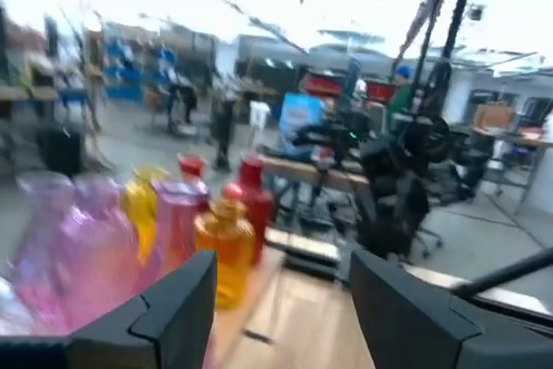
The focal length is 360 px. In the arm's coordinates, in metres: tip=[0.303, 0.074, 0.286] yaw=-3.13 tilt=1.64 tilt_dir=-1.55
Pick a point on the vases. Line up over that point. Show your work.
Vases: pixel (108, 245)
Spot straight below the gripper: below the image
Error right in the image ≈ -0.102 m
Error up in the image ≈ 0.123 m
Image right, in the arm's axes = (cos(yaw), sin(yaw)) = (cos(-3.13), sin(-3.13)) = (-1.000, -0.012)
Image up, in the arm's axes = (-sin(yaw), cos(yaw)) = (0.012, -1.000)
Move = error right × image right + error up × image up = -0.102 × (-1.000, -0.012) + 0.123 × (0.012, -1.000) = (0.103, -0.122) m
Target = tip + move = (0.303, 0.074) + (0.103, -0.122) = (0.406, -0.048) m
Distance to move = √(0.103² + (-0.122)²) = 0.160 m
Lined up to begin with (within 0.02 m)? 0.160 ≥ 0.02, so no
